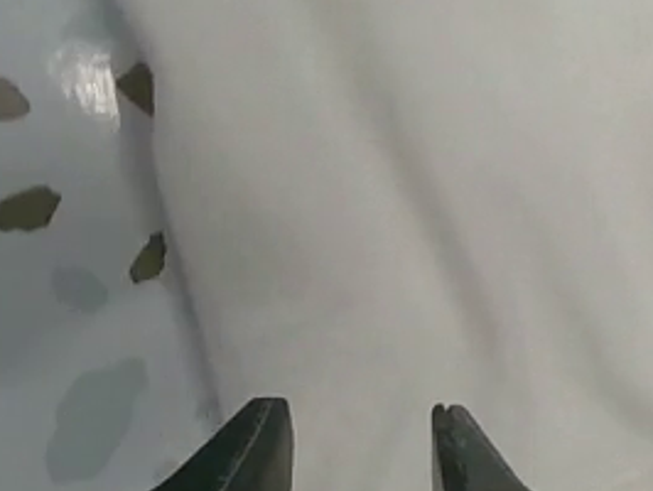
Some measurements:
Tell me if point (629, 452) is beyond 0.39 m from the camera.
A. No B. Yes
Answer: A.
